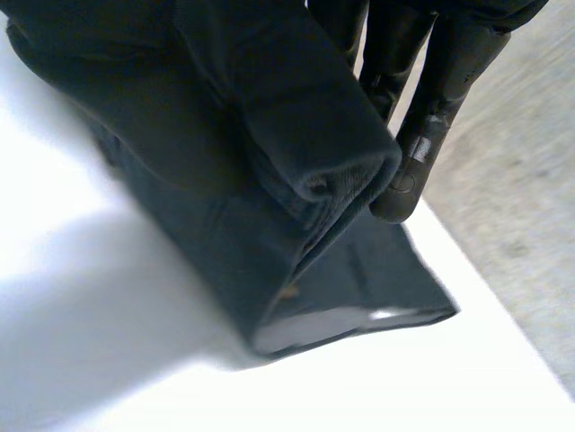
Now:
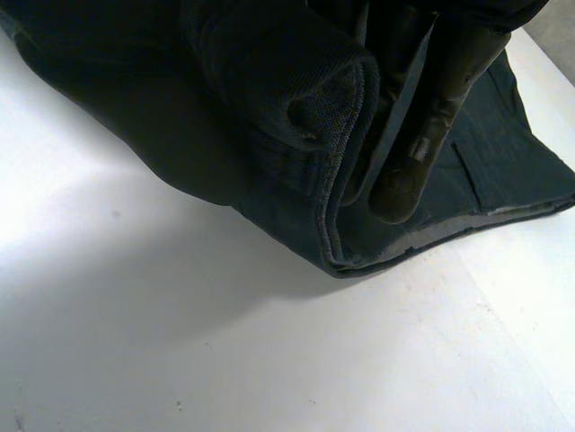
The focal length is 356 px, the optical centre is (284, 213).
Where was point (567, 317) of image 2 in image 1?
out of view
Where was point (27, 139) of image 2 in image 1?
out of view
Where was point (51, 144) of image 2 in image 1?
out of view
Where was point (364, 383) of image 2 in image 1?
out of view
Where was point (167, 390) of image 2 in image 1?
out of view
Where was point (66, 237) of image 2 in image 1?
out of view
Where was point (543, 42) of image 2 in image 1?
[427, 198]
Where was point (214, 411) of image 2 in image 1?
out of view
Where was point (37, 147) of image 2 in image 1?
out of view
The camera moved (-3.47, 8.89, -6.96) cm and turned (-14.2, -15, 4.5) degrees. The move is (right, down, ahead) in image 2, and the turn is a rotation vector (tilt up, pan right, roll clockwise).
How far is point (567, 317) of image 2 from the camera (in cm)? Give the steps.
In image 1: out of view, so can't triangulate
Estimated depth ≈ 24.8 cm
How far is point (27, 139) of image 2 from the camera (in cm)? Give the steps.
In image 1: out of view, so can't triangulate
Estimated depth ≈ 14.8 cm
